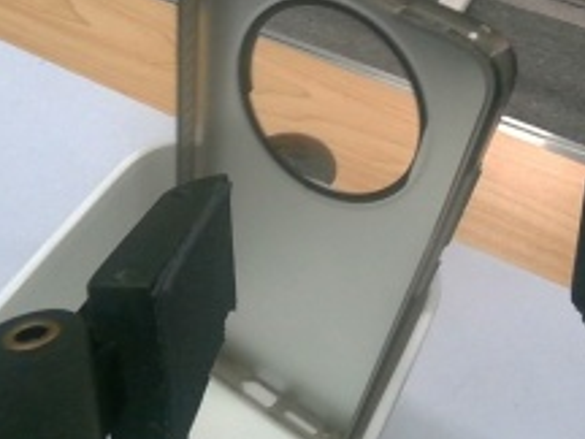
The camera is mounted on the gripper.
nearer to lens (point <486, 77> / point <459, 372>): point <486, 77>
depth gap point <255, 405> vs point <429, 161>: 99 millimeters
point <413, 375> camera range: 235 millimeters
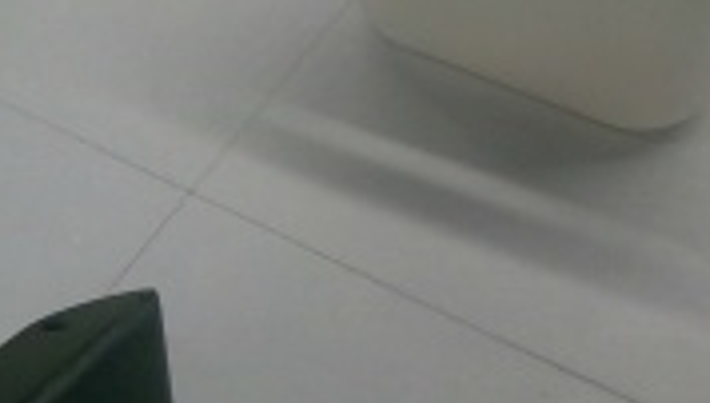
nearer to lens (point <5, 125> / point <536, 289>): point <536, 289>
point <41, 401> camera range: 73 millimeters
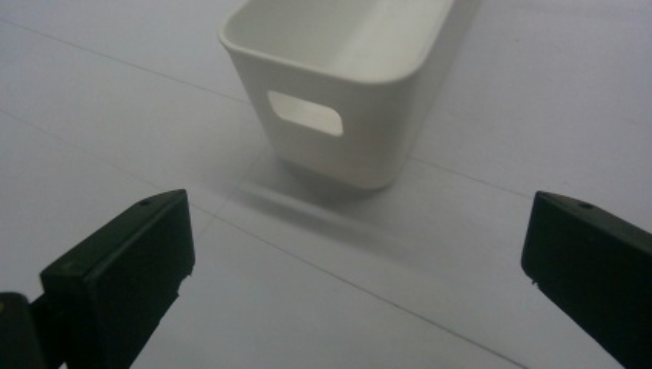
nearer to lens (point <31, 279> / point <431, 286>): point <431, 286>
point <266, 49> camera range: 196 millimeters
